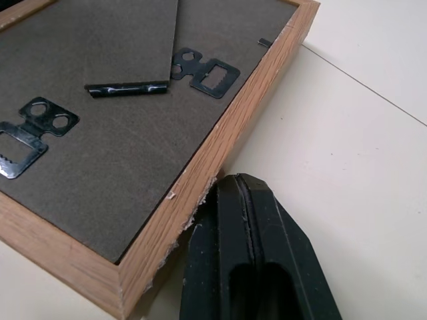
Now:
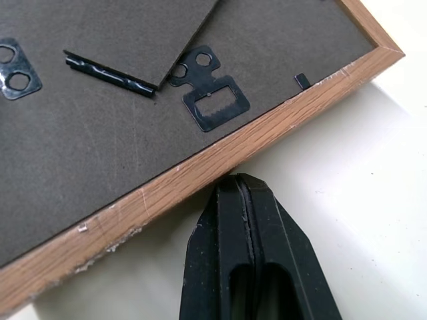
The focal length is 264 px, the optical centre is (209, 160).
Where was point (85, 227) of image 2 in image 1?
moved
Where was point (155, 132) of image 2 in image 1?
moved
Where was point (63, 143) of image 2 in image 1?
moved
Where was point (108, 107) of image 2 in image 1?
moved
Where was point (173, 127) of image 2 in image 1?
moved
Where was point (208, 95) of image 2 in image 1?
moved
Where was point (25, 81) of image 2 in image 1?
moved
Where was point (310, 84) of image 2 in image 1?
moved
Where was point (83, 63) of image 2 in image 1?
moved
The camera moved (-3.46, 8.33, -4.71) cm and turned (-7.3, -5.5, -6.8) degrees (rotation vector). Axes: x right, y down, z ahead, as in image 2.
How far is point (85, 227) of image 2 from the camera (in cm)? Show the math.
In image 1: it moved, so can't triangulate
Depth ≈ 7.2 cm
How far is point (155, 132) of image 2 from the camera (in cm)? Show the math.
In image 1: it moved, so can't triangulate
Depth ≈ 8.8 cm
